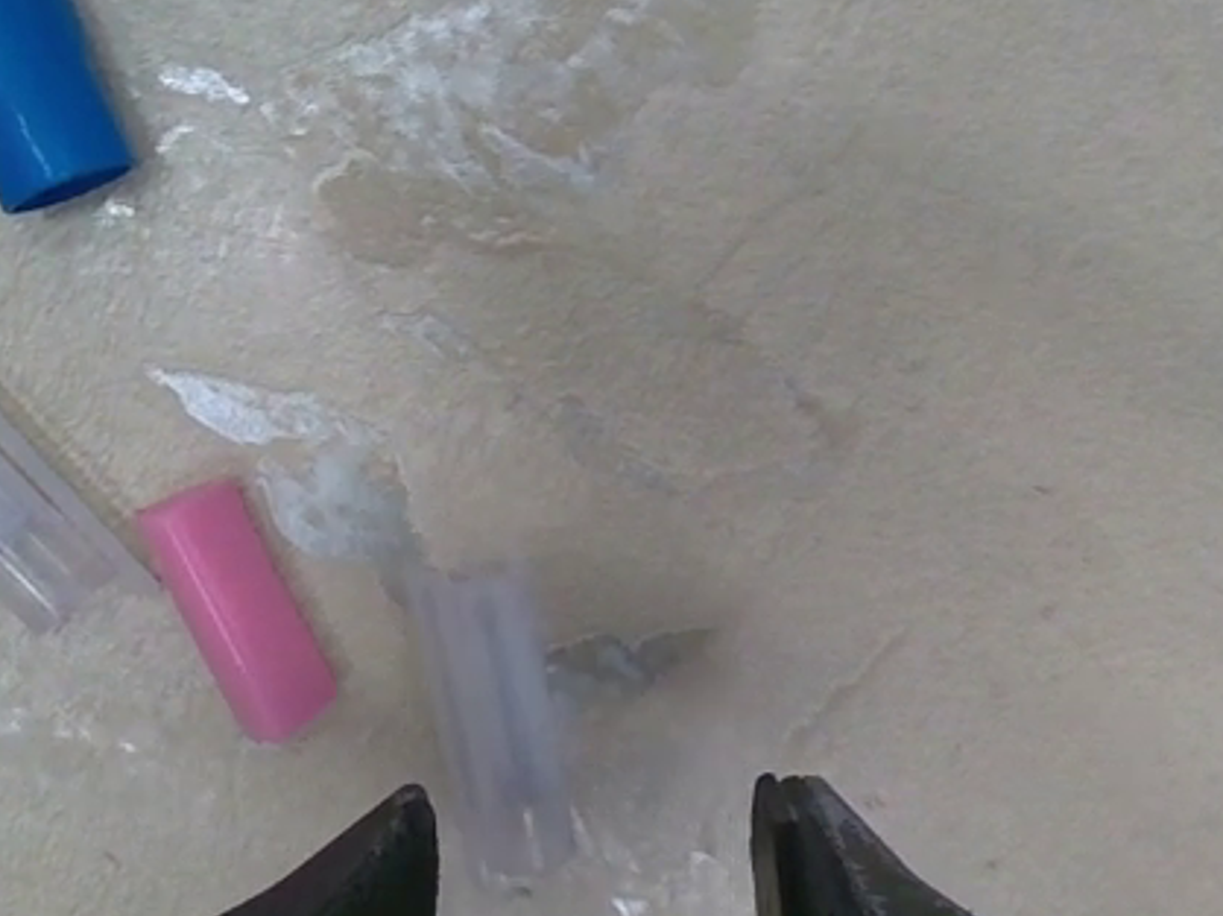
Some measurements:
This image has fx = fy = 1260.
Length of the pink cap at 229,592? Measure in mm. 32
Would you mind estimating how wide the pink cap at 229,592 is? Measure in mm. 12
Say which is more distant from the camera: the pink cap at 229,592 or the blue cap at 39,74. pink cap
